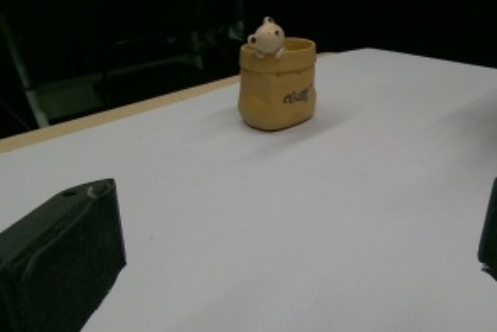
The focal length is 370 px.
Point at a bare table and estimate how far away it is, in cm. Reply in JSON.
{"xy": [324, 224], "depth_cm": 24.9}
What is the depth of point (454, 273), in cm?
20.7
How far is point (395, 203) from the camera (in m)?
0.268
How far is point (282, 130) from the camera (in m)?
0.382
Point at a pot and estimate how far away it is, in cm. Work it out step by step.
Position in the image: (278, 83)
Edge pixels: (277, 24), (277, 130)
Size in pixels = 130 - 24 = 106 px
True size ≈ 10.0 cm
Distance from the camera = focal length · true size / size in pixels = 370 · 10.0 / 106 = 34.9 cm
